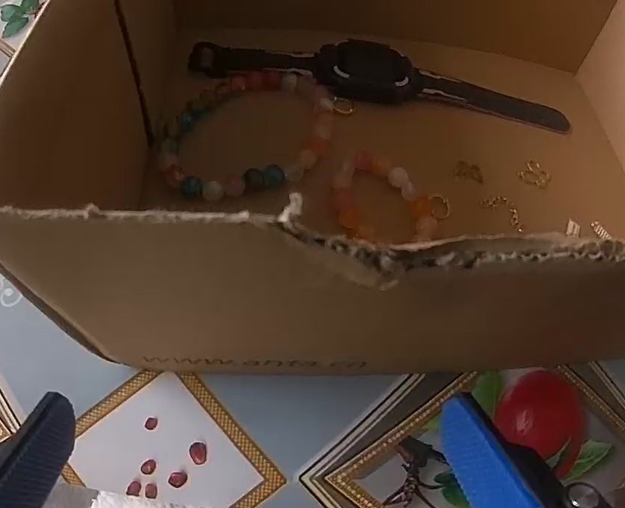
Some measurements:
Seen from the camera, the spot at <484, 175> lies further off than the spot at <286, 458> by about 71 millimeters.
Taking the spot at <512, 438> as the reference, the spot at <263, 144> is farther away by 50 millimeters.
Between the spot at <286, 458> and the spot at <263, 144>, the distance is 141 millimeters.
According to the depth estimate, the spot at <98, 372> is 157 millimeters from the camera.
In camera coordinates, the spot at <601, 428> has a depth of 169 millimeters.
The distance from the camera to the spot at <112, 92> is 147 millimeters.
